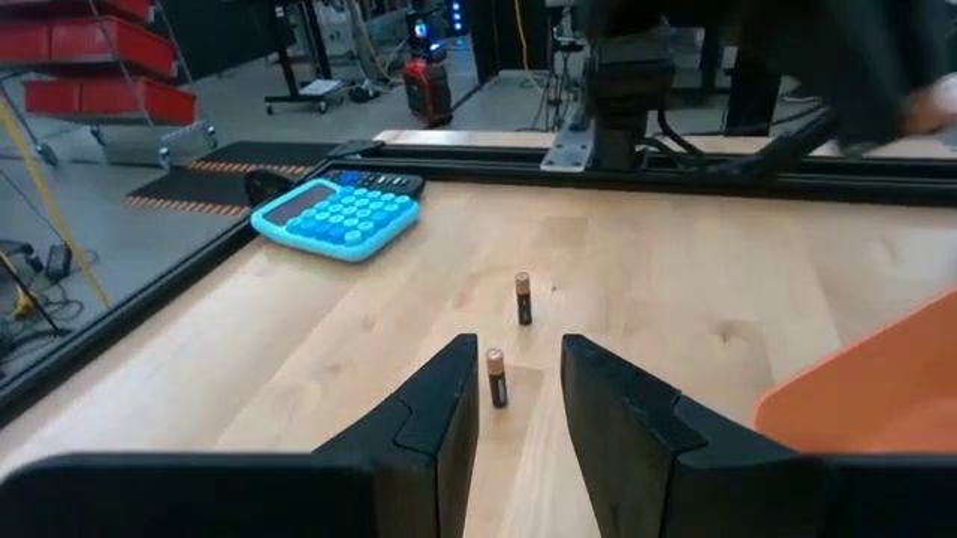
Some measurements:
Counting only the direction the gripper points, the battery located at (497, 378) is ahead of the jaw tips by 15.8 cm.
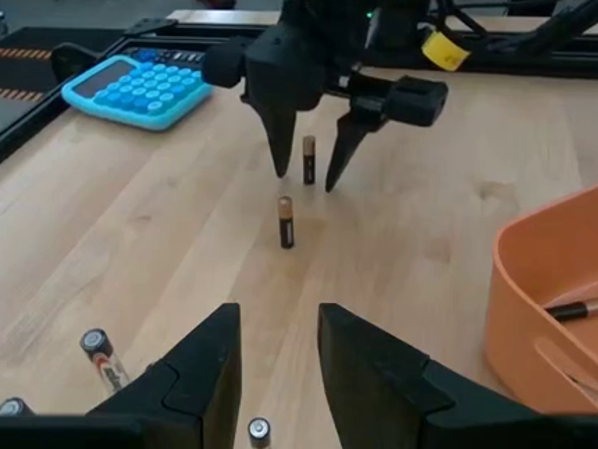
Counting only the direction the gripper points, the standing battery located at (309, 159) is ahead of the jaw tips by 28.5 cm.
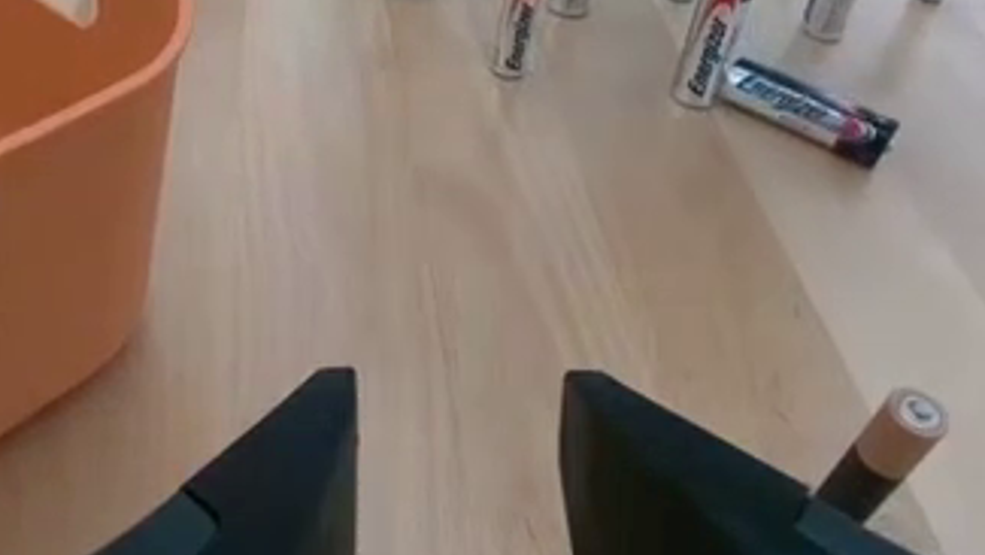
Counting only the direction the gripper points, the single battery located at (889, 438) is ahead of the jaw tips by 4.9 cm.
